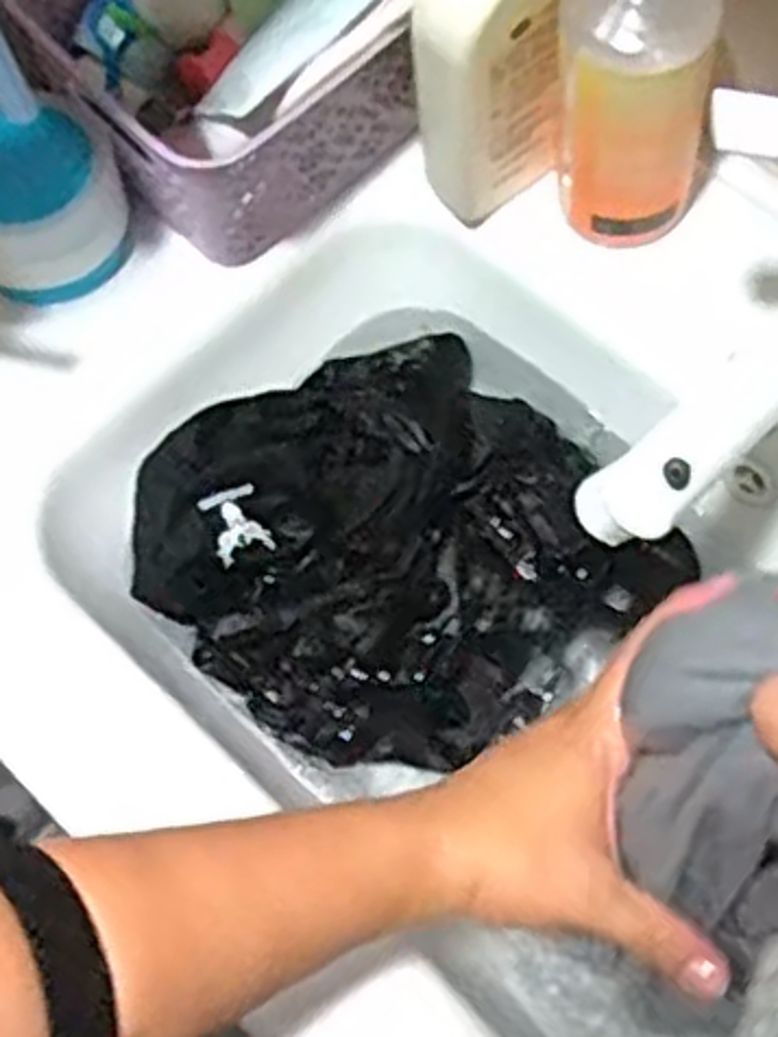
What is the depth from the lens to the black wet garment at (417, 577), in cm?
65.8
